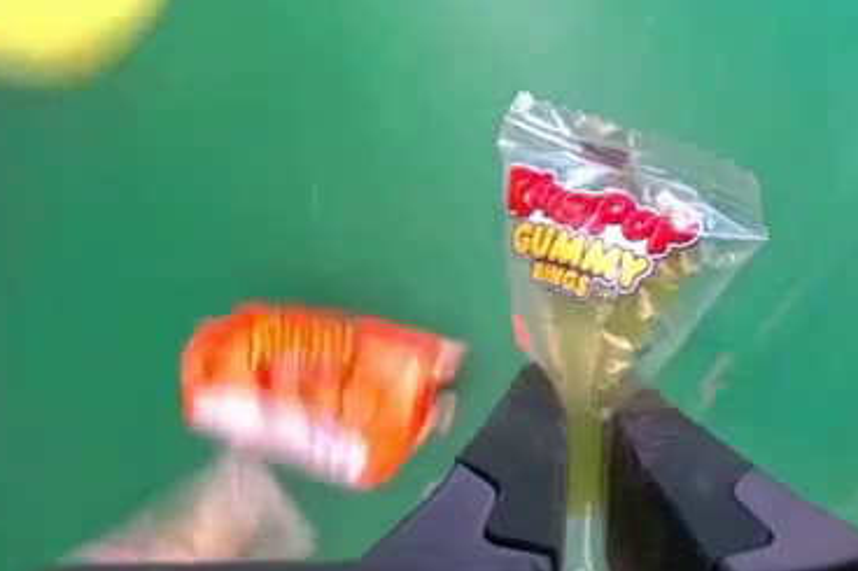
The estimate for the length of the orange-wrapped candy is 7.6 cm.
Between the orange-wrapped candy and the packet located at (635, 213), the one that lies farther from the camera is the orange-wrapped candy.
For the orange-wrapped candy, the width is 4.0 cm.
